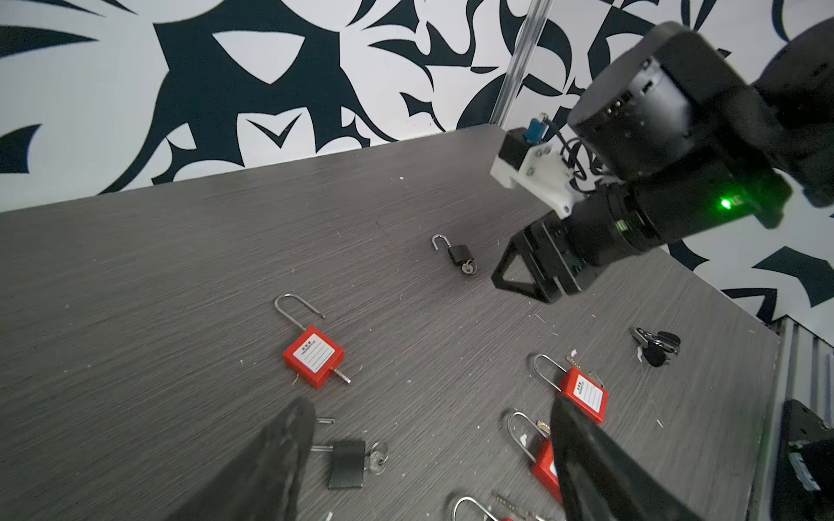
Does the red padlock @ (x=577, y=387) fall inside the left half of the frame?
no
Bucketing x into two bins where bin 0 is the left half, which does the red padlock @ (x=577, y=387) fall in, column 0 or column 1?
column 1
